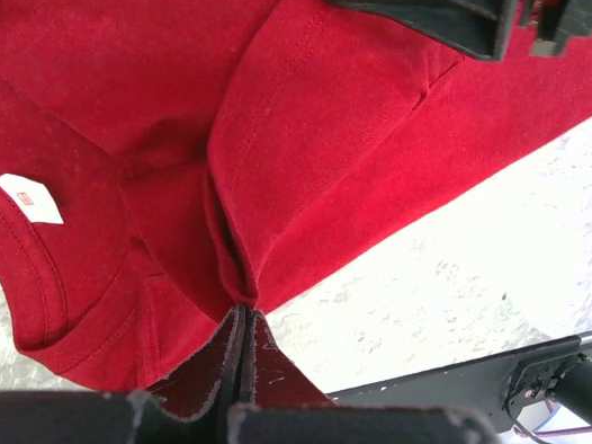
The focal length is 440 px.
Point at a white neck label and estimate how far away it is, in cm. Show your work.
Location: (32, 196)
Edge pixels: (10, 174), (55, 224)
Apparent size = √((55 - 10)² + (224 - 174)²) = 67 px
Real size ≈ 2.9 cm
Distance = focal length × real size / apparent size = 440 × 2.9 / 67 = 19.0 cm
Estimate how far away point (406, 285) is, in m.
0.35
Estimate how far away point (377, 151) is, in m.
0.26
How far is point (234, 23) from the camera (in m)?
0.20
